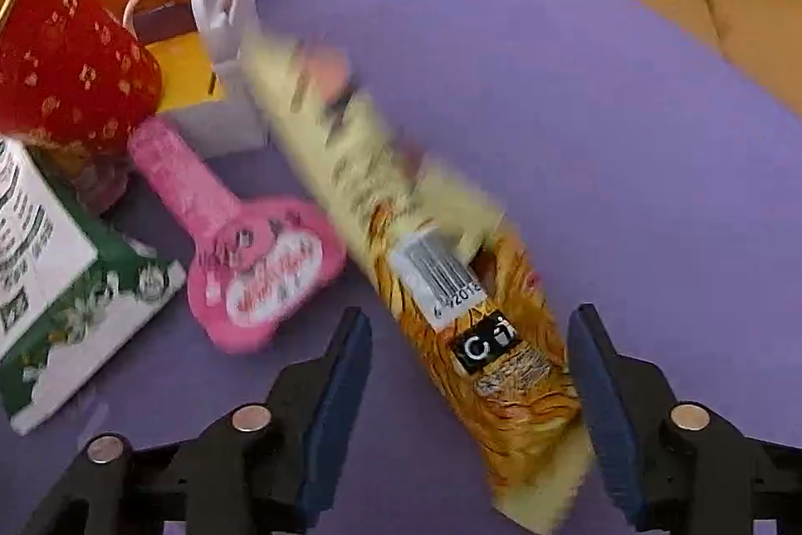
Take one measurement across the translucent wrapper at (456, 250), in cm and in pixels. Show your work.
Actual size ~ 3.5 cm
Opposite edges: (381, 295), (505, 221)
Apparent size = sqrt((505 - 381)**2 + (295 - 221)**2) = 144 px
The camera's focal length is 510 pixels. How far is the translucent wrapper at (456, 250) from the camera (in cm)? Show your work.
Distance from the camera = focal length * actual size / apparent size = 510 * 3.5 / 144 = 12.4 cm
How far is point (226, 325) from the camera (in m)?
0.128
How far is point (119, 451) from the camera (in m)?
0.061
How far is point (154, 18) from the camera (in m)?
0.182
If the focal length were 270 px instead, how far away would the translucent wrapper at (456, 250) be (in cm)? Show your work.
Distance from the camera = focal length * actual size / apparent size = 270 * 3.5 / 144 = 6.6 cm
